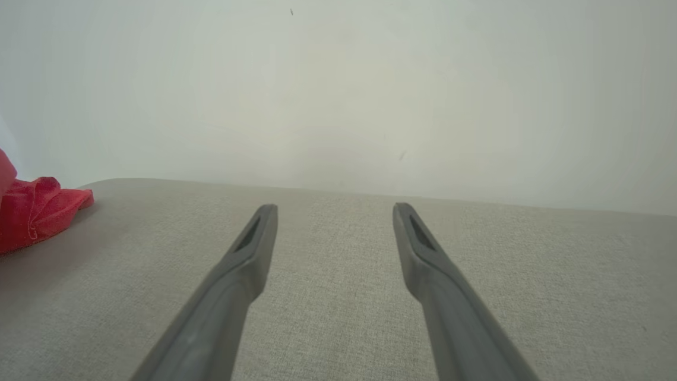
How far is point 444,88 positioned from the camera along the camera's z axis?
1.450 feet

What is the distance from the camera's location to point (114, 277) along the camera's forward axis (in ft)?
0.93

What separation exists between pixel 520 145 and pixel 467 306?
0.47 metres

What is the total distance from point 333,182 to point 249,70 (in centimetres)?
25.9

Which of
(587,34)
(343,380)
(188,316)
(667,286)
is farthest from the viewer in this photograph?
(587,34)

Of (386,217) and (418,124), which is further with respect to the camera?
(418,124)

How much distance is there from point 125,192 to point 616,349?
0.61m

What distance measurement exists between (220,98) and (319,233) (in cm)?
39.5

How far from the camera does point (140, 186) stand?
487 millimetres

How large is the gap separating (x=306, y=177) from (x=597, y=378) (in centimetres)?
50.0

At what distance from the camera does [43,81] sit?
69.7 cm

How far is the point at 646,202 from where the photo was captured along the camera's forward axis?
1.392ft

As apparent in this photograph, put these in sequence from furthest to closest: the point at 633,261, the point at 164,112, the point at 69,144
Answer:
the point at 69,144 → the point at 164,112 → the point at 633,261

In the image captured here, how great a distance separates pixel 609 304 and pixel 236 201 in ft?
1.33

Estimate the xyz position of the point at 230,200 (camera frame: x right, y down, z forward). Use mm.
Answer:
(-150, 13, 411)

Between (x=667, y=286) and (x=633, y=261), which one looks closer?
(x=667, y=286)

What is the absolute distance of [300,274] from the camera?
0.27 meters

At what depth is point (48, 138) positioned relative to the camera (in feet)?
2.61

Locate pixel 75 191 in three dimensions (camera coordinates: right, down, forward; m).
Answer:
(-0.365, 0.001, 0.401)

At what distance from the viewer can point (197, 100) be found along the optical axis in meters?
0.59

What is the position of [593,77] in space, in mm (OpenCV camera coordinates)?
(350, -155, 376)

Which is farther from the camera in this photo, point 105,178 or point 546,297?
point 105,178

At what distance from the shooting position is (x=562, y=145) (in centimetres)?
42.8
